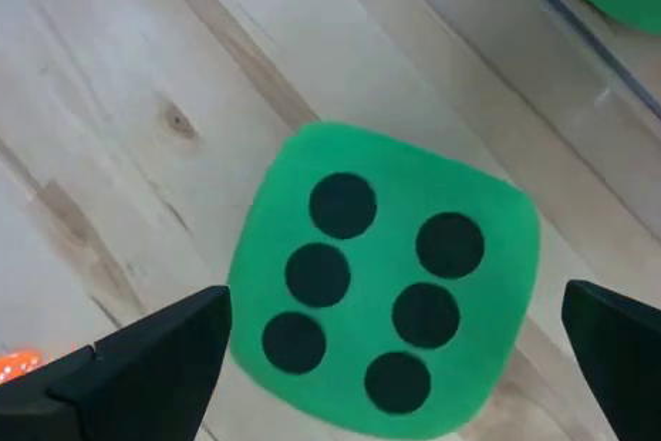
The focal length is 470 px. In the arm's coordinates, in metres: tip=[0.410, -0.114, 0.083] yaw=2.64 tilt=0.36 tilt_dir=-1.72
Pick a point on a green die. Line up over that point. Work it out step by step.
Green die: at (381, 280)
Going straight down, the gripper lands at: (408, 305)
Error right in the image ≈ -0.006 m
Error up in the image ≈ 0.006 m
Image right, in the arm's axes = (cos(yaw), sin(yaw)) = (cos(2.64), sin(2.64)) = (-0.877, 0.481)
Image up, in the arm's axes = (-sin(yaw), cos(yaw)) = (-0.481, -0.877)
Move = error right * image right + error up * image up = -0.006 * (-0.877, 0.481) + 0.006 * (-0.481, -0.877) = (0.002, -0.008) m
Goal = tip + move = (0.410, -0.114) + (0.002, -0.008) = (0.412, -0.122) m
Distance to move = sqrt(0.002^2 + (-0.008)^2) = 0.008 m
Already lined up (within 0.02 m)? 0.008 < 0.02, so yes
